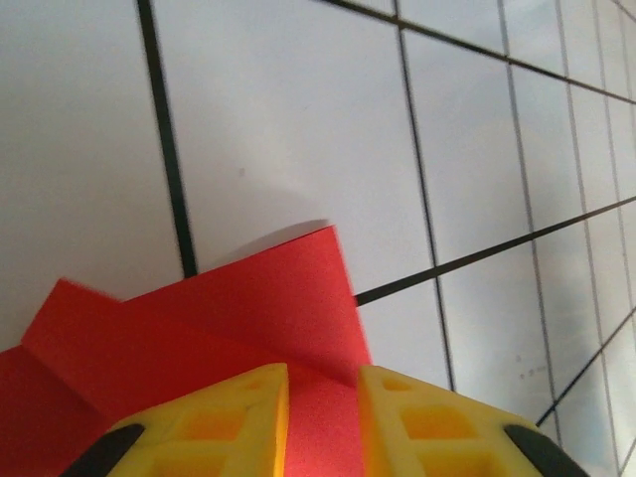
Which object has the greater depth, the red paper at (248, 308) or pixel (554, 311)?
The farther one is pixel (554, 311).
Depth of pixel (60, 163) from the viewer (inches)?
Maybe 3.1 inches.
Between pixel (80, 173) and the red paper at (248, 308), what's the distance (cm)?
They're about 4.9 centimetres apart.
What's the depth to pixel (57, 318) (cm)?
I'd estimate 7.5 centimetres.
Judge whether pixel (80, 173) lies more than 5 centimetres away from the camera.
yes
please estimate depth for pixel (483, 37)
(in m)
It's 0.200 metres away.
